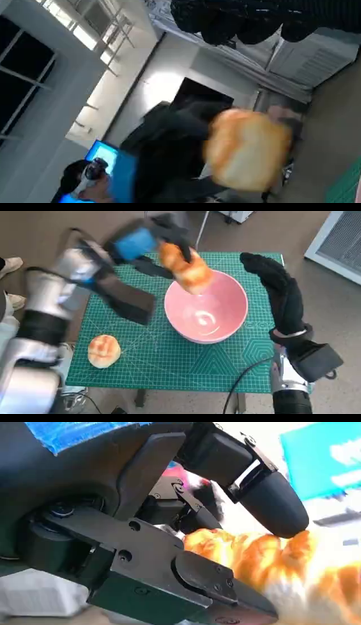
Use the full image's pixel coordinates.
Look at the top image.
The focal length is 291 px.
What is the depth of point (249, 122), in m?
0.178
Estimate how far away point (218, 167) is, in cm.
17.7
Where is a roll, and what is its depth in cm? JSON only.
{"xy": [247, 147], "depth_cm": 17.3}
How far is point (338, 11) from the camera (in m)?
0.077
